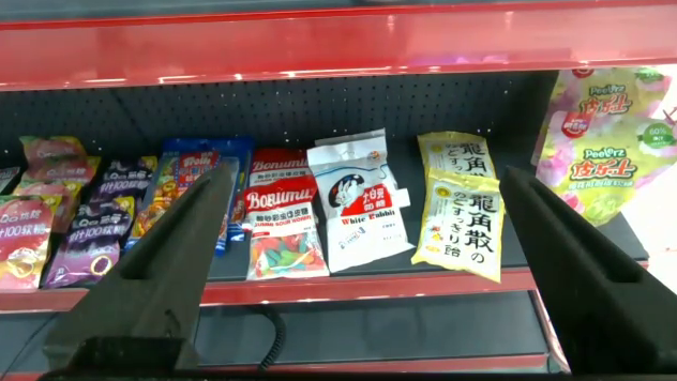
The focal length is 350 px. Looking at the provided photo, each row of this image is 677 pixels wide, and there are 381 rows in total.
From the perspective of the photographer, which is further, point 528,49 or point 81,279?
point 81,279

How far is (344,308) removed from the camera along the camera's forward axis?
2.931 ft

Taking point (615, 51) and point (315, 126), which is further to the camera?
point (315, 126)

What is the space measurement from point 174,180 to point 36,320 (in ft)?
2.109

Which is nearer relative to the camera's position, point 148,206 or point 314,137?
point 148,206

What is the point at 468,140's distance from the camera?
678 millimetres

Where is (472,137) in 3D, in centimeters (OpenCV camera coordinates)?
(25.9, -10.2, 68.3)

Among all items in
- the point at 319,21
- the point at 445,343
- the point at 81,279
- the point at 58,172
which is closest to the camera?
the point at 319,21

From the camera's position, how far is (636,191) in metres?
0.512

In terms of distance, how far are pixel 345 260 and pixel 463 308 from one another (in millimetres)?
501

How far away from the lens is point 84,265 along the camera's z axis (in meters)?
0.546

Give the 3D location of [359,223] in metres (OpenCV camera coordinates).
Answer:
(0.033, 0.052, 0.560)

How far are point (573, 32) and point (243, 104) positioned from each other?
0.517m

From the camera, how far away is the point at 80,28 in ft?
0.673

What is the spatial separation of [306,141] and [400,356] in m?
0.549

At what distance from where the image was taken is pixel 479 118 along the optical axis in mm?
669

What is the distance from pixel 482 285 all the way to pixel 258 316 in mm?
570

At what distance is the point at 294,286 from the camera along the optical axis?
0.539 metres

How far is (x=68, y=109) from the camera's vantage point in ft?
2.053

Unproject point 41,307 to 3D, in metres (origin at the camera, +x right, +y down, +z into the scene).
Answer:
(-0.470, 0.185, 0.557)

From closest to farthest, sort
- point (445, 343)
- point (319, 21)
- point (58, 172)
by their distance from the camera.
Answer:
point (319, 21) < point (58, 172) < point (445, 343)

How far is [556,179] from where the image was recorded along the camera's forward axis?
51.3 centimetres

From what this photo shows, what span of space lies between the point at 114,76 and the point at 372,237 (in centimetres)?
41.3
